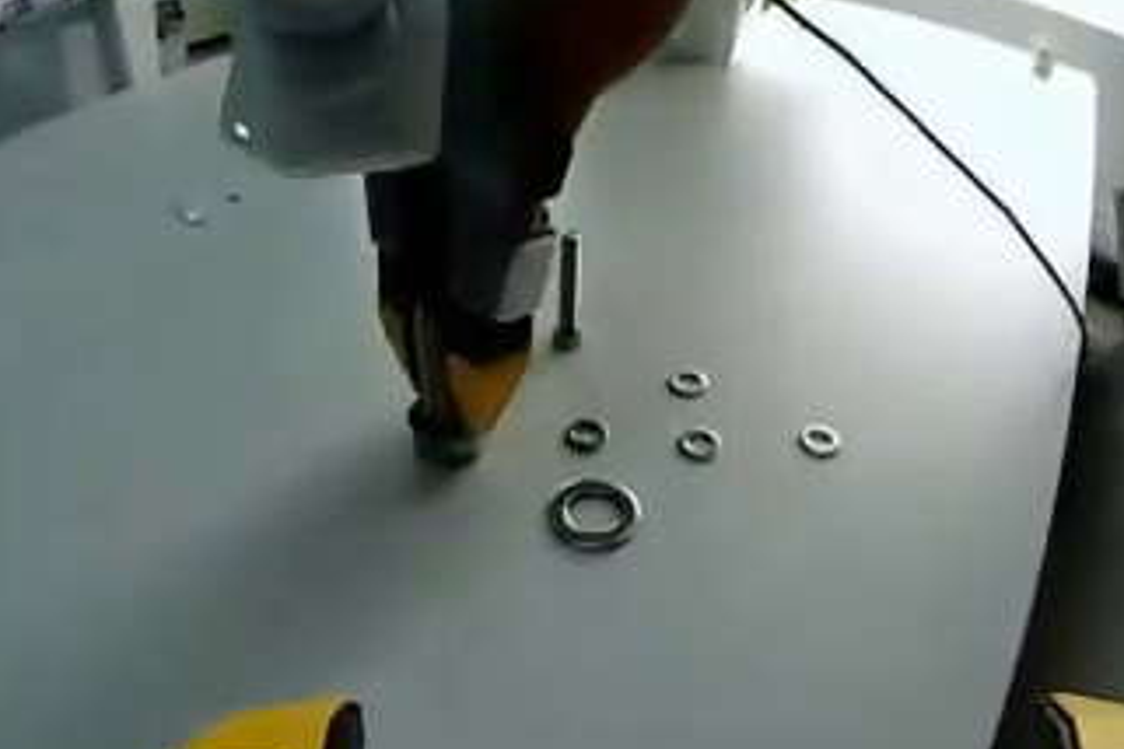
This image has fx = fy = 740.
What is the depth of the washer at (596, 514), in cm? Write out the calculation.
Actual size ≈ 3.6 cm
Opposite edges: (547, 514), (639, 514)
Apparent size = 639 − 547 = 92 px
Distance = focal length × actual size / apparent size = 740 × 3.6 / 92 = 29.0 cm
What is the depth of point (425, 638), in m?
0.231
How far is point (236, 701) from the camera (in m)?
0.196
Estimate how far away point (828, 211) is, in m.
0.559
